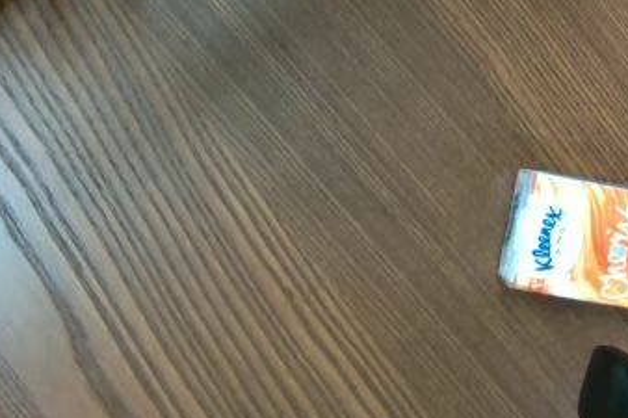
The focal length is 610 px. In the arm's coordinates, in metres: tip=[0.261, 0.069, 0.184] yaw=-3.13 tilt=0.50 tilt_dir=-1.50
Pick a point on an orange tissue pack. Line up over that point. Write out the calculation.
Orange tissue pack: pixel (601, 238)
Going straight down, the gripper lands at: (291, 257)
Error right in the picture: about 0.131 m
Error up in the picture: about 0.012 m
Picture right, in the arm's axes = (cos(yaw), sin(yaw)) = (cos(-3.13), sin(-3.13)) = (-1.000, -0.012)
Picture up, in the arm's axes = (-sin(yaw), cos(yaw)) = (0.012, -1.000)
Move = error right * picture right + error up * picture up = 0.131 * (-1.000, -0.012) + 0.012 * (0.012, -1.000) = (-0.131, -0.014) m
Target = tip + move = (0.261, 0.069) + (-0.131, -0.014) = (0.130, 0.055) m
Distance to move = sqrt((-0.131)^2 + (-0.014)^2) = 0.132 m
Lined up to begin with (within 0.02 m)? 0.132 >= 0.02, so no
